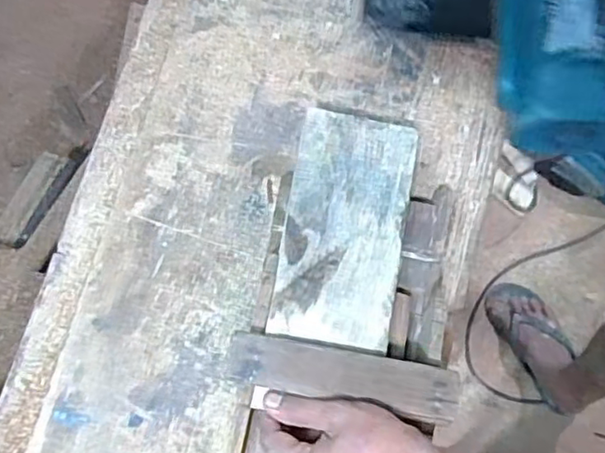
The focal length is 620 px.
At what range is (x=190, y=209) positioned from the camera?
0.640 metres

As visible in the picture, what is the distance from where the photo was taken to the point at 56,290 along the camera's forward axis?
63.5cm

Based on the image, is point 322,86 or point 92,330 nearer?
point 92,330

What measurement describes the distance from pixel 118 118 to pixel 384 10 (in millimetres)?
307

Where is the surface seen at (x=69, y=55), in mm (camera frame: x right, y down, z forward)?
(-597, -439, 1603)

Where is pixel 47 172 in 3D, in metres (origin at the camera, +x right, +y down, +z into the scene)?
(-0.511, -0.108, 1.253)

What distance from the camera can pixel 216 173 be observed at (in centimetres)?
65.0

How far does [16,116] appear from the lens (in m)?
1.525

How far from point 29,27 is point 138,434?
1304 millimetres

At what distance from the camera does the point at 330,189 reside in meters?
0.559

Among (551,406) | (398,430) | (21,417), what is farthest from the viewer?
(551,406)

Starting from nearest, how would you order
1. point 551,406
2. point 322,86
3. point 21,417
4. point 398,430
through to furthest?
1. point 398,430
2. point 21,417
3. point 322,86
4. point 551,406

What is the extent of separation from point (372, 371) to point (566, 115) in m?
0.257

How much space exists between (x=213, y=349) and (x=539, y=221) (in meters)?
0.942

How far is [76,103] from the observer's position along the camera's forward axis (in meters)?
1.553

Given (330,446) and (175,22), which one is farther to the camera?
(175,22)

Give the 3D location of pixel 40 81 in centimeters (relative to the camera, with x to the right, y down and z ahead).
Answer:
(-65.4, -36.1, 156.2)

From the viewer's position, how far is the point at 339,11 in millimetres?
692

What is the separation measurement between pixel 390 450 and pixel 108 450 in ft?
0.922

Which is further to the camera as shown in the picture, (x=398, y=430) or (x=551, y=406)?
(x=551, y=406)

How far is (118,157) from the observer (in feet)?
2.149

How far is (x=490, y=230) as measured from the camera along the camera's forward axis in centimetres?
132.0

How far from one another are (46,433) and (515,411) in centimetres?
94.2
